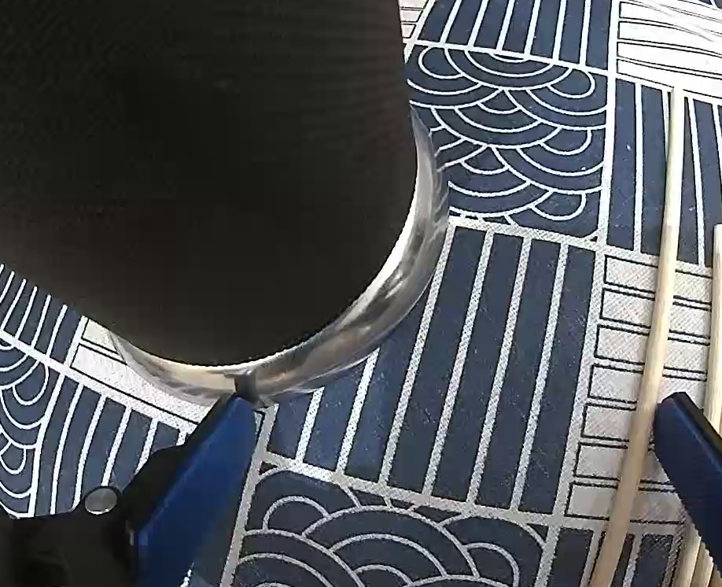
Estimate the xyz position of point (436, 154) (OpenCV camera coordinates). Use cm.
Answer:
(2.3, -4.3, 14.4)

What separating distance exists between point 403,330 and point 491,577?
0.221 feet

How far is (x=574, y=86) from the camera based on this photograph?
14.6cm

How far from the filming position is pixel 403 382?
121 millimetres

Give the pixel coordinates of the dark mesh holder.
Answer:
[123, 52]

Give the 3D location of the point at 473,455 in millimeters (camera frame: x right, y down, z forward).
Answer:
(26, 40, 111)

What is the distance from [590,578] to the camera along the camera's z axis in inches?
3.68

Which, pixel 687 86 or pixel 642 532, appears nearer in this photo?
pixel 642 532

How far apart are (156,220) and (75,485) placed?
0.110 m

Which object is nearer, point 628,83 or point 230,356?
point 230,356

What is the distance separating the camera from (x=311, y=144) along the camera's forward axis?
74mm

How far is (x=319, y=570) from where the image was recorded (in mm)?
107

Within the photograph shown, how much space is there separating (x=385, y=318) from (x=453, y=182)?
0.154ft

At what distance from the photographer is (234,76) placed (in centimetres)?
5.5

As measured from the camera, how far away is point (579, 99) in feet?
0.471

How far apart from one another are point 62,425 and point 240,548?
0.237 ft

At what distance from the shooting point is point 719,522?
0.065 m

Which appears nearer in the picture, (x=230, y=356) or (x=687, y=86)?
(x=230, y=356)
